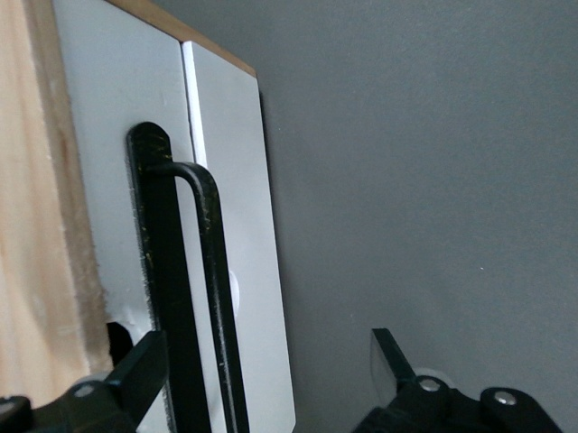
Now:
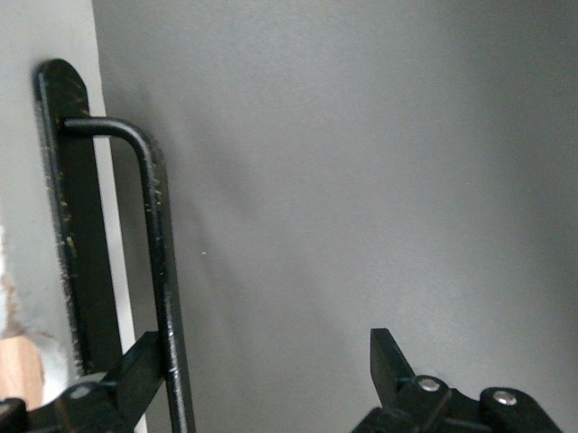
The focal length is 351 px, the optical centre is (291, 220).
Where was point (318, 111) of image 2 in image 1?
out of view
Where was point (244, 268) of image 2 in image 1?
[523, 290]
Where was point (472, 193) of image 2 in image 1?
out of view
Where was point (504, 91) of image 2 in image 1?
out of view
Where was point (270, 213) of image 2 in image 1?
[564, 235]
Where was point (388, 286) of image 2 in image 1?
out of view
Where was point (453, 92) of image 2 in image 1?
out of view
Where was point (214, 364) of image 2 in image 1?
[474, 384]
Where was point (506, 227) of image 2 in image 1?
out of view
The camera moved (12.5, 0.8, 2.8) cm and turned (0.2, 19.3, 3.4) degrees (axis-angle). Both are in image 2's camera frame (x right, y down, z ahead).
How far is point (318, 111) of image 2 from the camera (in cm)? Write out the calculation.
Same point in image 1: out of view, so can't triangulate
Depth ≈ 27.6 cm
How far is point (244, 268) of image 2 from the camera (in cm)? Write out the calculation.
Same point in image 1: (523, 290)
Lens distortion: small
With the camera's turn undone = (523, 290) rotated by (-0.2, -19.3, -3.4) degrees = (383, 273)
Shift in x = 383 − 244 = 139 px
Pixels from centre = 383 − 291 = 92 px
Depth = (focal length × move right − pixels from centre × move ahead) / shift = (351 × 12.5 − 92 × 2.8) / 139 = (4387.5 − 257.6) / 139 = 4129.9 / 139 = 29.7 cm
